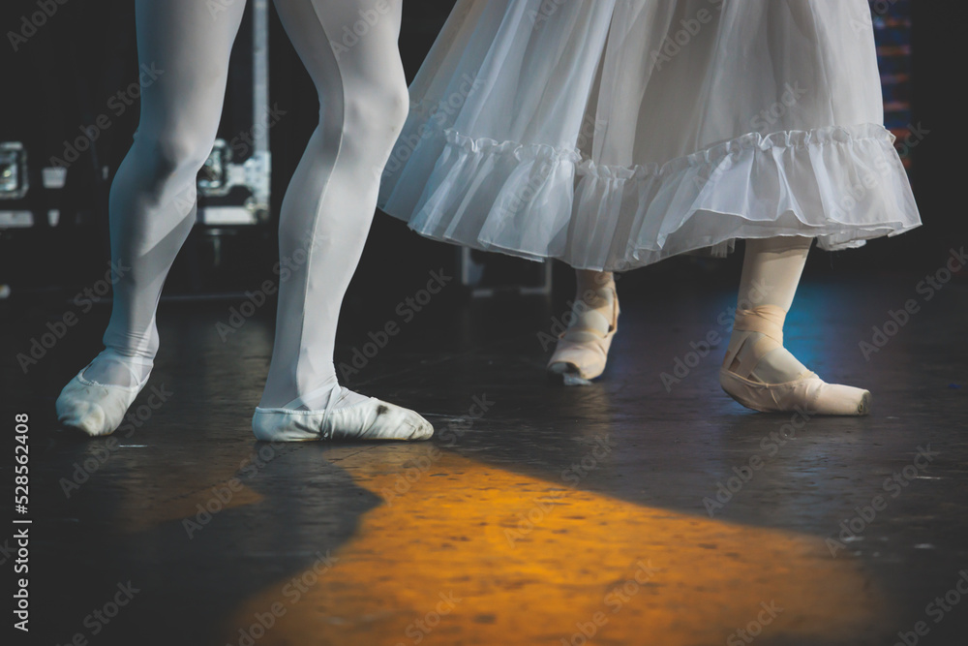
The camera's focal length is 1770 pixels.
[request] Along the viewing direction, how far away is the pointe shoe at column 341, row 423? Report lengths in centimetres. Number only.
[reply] 248.5
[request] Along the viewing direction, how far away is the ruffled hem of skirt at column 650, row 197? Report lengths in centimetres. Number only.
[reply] 275.6
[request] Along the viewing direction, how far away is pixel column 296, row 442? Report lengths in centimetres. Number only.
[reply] 248.9
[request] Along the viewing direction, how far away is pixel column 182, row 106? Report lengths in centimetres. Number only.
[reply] 237.3
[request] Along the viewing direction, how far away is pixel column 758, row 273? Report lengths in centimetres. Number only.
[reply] 274.8
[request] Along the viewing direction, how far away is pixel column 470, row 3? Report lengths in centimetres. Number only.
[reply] 298.6
